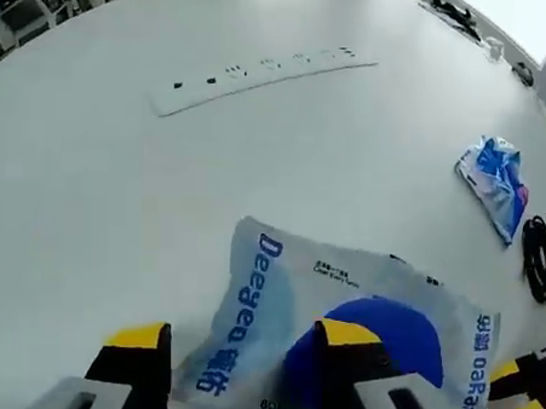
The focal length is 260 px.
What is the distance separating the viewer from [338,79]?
0.257 meters

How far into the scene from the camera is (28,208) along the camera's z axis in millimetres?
140

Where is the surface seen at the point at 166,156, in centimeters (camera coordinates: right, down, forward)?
(-8.0, -3.7, 17.9)

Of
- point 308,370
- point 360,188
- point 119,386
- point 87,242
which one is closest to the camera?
point 119,386

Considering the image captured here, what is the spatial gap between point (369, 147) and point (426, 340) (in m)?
0.160

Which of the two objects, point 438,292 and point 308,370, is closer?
point 308,370

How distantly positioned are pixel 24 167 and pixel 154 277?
0.620ft

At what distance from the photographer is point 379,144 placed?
214 millimetres

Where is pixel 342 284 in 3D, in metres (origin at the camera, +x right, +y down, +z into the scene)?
(0.040, 0.045, 0.137)

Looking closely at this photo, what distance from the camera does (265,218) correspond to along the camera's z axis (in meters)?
0.164

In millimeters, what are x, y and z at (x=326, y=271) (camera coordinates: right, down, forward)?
(31, 38, 139)

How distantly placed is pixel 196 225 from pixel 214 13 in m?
0.377

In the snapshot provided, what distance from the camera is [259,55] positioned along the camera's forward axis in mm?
263

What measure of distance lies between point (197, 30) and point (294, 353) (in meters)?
0.385

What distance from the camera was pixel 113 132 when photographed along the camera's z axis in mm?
186

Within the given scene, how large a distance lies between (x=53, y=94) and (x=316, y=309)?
0.365 m

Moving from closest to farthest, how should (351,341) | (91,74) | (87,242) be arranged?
(351,341), (87,242), (91,74)

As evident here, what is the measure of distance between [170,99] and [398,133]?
22.3 cm

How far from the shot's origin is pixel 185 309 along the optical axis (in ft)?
0.427

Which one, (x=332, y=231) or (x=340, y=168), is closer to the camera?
(x=332, y=231)

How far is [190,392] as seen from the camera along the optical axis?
3.96 inches

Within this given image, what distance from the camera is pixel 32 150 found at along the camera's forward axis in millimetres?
168

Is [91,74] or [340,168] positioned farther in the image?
[91,74]
